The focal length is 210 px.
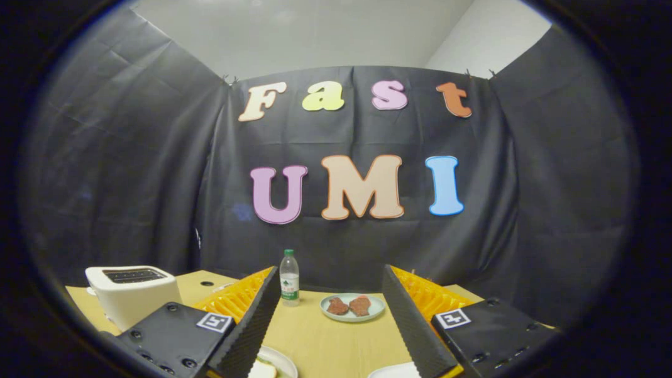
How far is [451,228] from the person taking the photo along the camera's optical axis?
2.714 ft

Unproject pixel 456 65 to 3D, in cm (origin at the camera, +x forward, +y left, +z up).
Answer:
(158.5, -133.0, 156.9)

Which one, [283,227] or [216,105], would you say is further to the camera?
[216,105]

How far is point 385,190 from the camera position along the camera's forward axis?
923 millimetres

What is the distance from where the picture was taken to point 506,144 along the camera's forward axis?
84.6 cm

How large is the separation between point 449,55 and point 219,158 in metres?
2.733

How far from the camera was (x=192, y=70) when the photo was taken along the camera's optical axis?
2.772 feet

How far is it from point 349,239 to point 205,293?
66.8cm

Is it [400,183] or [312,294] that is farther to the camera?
[400,183]

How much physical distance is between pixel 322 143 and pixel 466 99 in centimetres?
96.5

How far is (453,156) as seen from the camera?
0.919 meters

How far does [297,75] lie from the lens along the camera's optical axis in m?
1.200

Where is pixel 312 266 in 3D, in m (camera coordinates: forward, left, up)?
(0.892, 0.108, -0.411)

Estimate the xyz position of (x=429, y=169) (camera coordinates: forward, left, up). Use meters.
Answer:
(0.923, -0.453, 0.108)

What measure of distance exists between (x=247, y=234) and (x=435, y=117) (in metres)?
1.239

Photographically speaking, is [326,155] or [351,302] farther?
[326,155]

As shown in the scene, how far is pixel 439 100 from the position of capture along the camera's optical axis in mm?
1011

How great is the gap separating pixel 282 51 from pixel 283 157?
228.8 centimetres

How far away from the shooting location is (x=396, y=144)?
0.974m

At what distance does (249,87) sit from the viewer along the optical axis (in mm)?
1242

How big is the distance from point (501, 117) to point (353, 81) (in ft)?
3.182

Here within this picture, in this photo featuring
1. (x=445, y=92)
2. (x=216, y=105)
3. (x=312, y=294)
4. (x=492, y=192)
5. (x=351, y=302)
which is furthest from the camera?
(x=216, y=105)

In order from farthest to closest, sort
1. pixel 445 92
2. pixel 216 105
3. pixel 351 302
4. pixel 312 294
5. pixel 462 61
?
pixel 462 61 → pixel 216 105 → pixel 445 92 → pixel 312 294 → pixel 351 302
